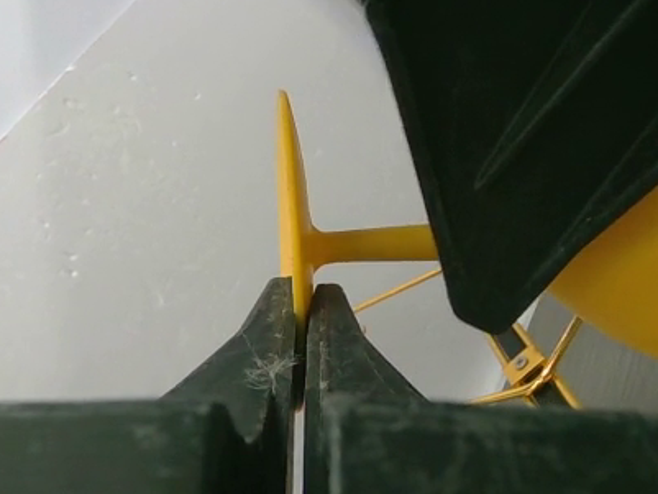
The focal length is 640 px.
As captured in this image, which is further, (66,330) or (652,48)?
(66,330)

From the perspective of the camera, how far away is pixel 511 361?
0.32m

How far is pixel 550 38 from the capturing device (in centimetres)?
10.8

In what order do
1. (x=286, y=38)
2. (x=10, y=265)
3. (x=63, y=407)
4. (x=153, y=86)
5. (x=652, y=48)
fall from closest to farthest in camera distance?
1. (x=63, y=407)
2. (x=652, y=48)
3. (x=10, y=265)
4. (x=153, y=86)
5. (x=286, y=38)

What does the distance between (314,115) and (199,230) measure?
188 millimetres

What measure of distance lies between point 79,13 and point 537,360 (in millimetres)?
521

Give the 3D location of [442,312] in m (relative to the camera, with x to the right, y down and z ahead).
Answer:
(0.131, 0.075, 0.754)

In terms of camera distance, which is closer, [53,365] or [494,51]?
[494,51]

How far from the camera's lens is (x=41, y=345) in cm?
54.6

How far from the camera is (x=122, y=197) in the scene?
23.40 inches

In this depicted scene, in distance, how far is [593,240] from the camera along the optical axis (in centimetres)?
12.3

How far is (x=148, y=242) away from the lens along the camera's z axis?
23.68 inches

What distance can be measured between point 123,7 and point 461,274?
23.11 inches

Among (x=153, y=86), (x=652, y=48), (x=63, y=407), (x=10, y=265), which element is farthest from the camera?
(x=153, y=86)

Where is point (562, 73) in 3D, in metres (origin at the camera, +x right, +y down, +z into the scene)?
(0.040, -0.030, 0.110)

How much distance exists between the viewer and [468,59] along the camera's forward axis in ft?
0.36

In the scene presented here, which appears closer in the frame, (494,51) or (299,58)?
(494,51)

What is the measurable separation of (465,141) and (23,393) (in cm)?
52.2

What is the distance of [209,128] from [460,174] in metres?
0.55

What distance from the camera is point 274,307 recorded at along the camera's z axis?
0.401 ft

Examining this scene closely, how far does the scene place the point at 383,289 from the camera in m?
0.72

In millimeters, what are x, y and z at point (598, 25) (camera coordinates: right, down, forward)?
(44, -36, 105)
